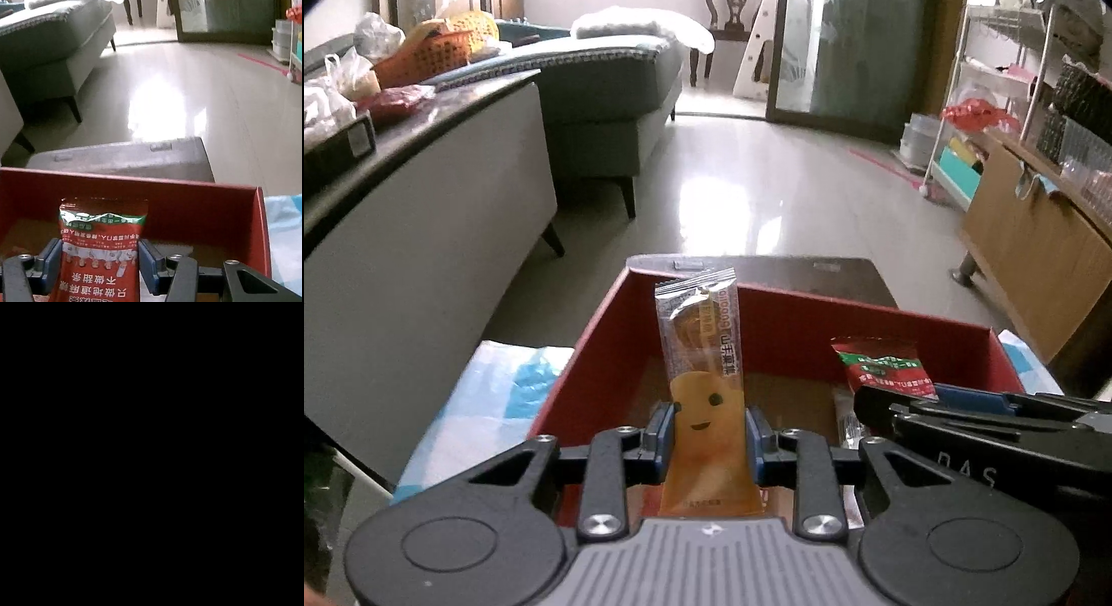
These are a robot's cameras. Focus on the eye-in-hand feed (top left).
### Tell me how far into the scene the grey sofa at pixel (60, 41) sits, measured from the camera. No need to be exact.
Somewhere near 0.69 m.

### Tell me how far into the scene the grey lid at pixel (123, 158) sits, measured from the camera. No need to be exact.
Somewhere near 0.36 m.

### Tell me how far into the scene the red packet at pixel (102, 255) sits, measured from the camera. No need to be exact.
Somewhere near 0.12 m.

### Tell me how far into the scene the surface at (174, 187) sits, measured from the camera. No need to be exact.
Somewhere near 0.22 m.

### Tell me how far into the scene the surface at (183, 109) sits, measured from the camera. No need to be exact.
Somewhere near 0.93 m.

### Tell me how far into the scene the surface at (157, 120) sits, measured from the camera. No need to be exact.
Somewhere near 0.88 m.

